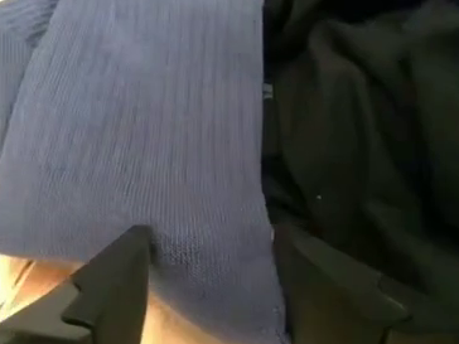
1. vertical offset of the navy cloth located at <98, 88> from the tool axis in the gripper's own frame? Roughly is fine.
Up: 35 mm.
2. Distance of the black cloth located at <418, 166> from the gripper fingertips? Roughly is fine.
55 mm.
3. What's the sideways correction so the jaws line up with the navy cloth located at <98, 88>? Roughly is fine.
Left: 36 mm.
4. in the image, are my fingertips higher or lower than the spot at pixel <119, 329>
Higher.
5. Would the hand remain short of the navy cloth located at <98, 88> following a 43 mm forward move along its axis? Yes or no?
No.
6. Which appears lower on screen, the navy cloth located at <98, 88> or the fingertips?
The fingertips.
